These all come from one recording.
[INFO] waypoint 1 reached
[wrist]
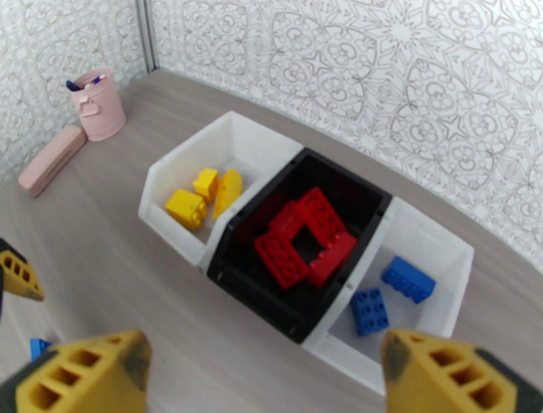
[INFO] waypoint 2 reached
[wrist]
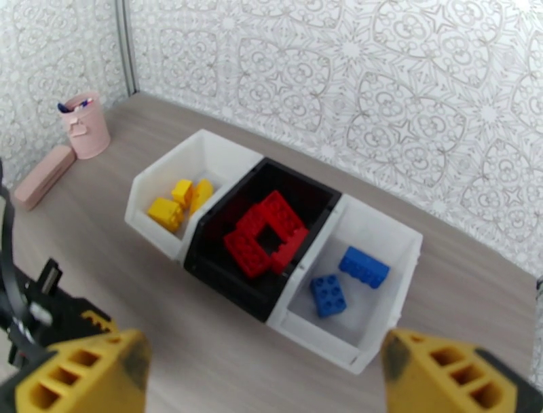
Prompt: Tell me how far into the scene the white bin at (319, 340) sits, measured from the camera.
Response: 27 cm.

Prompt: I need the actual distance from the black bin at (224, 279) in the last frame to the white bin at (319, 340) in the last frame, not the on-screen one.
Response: 12 cm.

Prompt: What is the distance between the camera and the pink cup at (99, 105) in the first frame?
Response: 40 cm.

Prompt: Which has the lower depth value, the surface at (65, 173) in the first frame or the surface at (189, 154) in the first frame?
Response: The surface at (189, 154) in the first frame.

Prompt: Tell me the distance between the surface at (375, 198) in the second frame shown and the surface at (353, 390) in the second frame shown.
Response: 32 cm.

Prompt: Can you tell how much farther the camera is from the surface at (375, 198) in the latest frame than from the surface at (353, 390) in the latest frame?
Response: 20 cm.

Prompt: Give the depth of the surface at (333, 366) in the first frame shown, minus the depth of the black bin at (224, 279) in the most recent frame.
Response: -8 cm.

